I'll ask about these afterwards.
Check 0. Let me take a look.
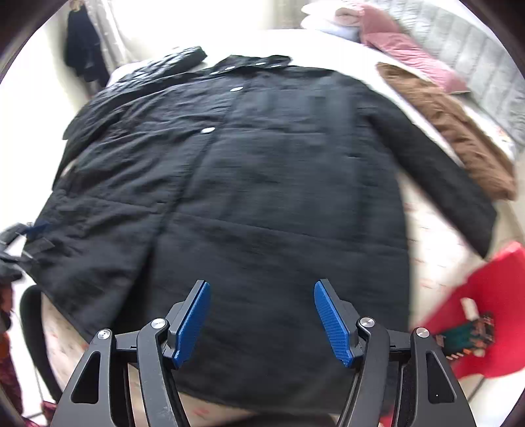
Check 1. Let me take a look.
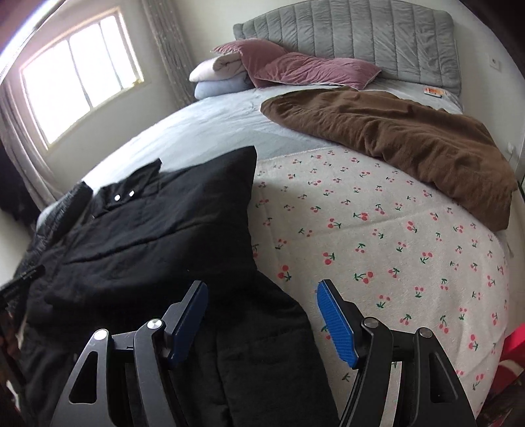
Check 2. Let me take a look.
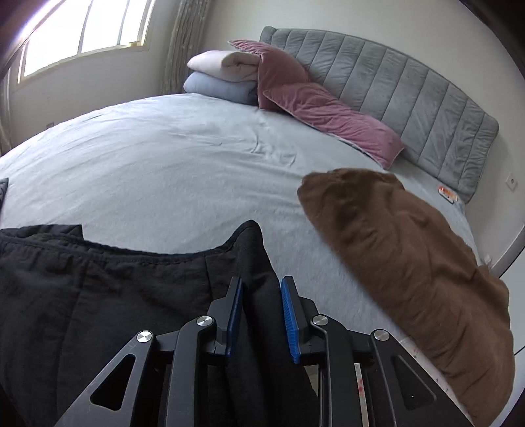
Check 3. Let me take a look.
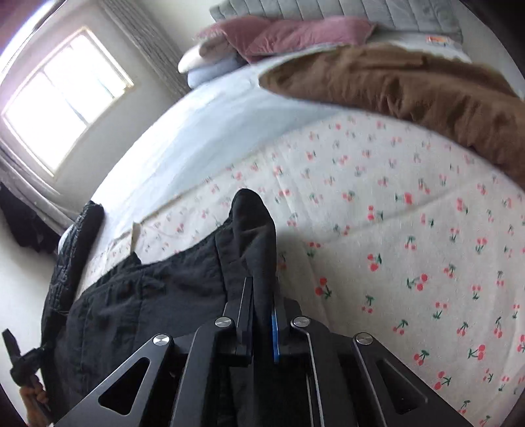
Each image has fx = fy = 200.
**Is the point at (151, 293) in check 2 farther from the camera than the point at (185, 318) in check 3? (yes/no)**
no

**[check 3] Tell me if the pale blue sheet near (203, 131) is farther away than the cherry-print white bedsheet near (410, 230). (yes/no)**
yes

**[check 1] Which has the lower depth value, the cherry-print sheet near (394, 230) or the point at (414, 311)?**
the point at (414, 311)

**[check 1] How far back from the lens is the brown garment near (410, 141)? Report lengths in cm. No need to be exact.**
22 cm

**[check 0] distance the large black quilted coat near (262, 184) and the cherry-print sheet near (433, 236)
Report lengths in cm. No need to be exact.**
25 cm

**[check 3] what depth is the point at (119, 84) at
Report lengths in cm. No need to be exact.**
131 cm

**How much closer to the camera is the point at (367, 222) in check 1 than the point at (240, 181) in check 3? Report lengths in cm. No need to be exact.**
6 cm

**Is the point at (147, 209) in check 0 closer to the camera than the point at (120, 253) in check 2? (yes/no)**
no

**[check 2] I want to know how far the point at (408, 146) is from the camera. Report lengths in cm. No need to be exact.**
82 cm

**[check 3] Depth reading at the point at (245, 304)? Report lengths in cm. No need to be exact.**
10 cm

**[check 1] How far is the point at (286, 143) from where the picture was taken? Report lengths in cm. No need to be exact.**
37 cm

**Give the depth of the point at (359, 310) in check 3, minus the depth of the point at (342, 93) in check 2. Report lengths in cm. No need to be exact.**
-78 cm

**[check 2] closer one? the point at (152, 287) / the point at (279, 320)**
the point at (279, 320)

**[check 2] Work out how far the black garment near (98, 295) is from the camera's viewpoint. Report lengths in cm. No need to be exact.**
13 cm

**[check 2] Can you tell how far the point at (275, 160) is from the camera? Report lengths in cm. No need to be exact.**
42 cm

